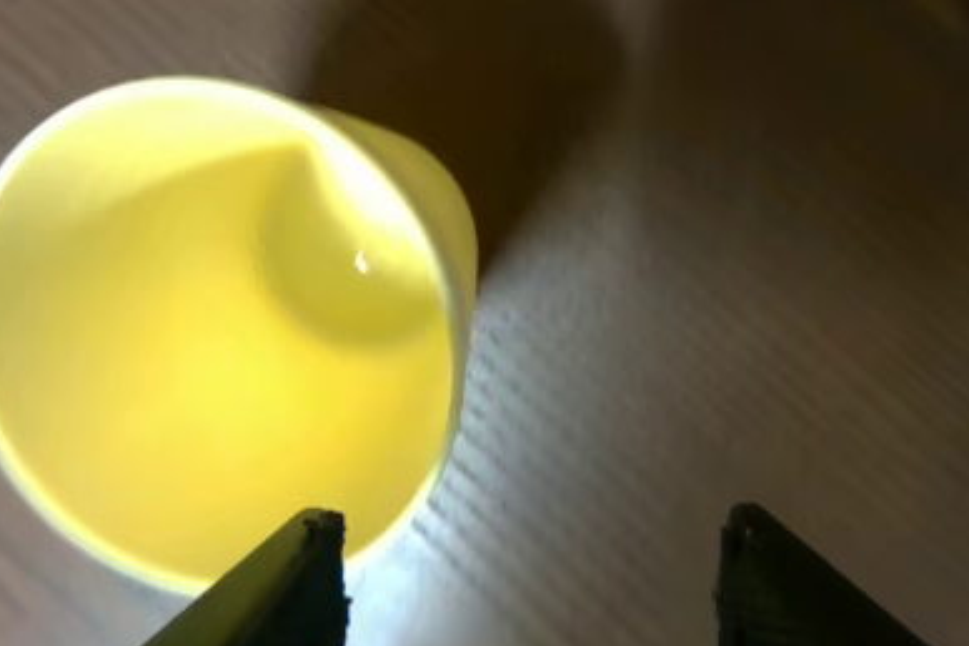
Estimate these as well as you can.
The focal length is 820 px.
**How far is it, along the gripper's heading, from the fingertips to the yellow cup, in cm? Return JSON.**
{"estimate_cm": 8.5}

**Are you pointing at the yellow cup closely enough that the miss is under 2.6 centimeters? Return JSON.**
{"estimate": false}

